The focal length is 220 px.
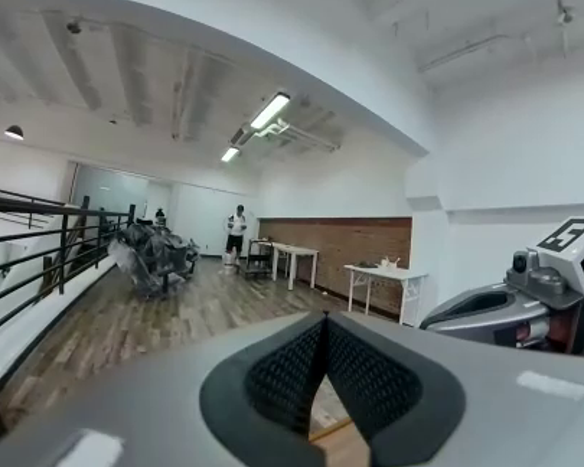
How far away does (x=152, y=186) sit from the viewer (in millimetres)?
5802

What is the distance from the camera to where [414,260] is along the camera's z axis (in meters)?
2.349

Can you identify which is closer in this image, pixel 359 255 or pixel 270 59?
pixel 270 59

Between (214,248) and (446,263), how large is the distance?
5.547 m

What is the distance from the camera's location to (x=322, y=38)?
1.249 m

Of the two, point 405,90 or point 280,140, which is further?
point 280,140

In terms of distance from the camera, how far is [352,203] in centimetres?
347.1

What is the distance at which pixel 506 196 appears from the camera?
1.478 meters

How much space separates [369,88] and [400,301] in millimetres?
2586

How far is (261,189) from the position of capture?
6.187 meters

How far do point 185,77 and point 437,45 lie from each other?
367.6cm

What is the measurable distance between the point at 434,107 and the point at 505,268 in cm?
210.5

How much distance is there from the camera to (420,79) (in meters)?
1.933

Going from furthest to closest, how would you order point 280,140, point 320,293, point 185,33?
point 280,140 > point 320,293 > point 185,33

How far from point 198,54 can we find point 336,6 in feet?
7.086

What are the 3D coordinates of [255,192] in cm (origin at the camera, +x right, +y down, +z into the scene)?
(-105.4, -117.4, 617.8)

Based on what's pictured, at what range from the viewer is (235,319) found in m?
2.518

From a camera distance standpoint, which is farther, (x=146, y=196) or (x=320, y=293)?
(x=146, y=196)

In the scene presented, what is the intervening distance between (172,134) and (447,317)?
6553 mm

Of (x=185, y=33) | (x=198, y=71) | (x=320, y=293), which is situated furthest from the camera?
(x=320, y=293)

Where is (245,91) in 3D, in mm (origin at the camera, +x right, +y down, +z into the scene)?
(-861, -2424, 3276)

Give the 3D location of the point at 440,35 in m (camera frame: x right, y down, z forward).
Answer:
(1.558, -2.133, 1.421)

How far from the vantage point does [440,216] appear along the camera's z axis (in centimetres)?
210.2
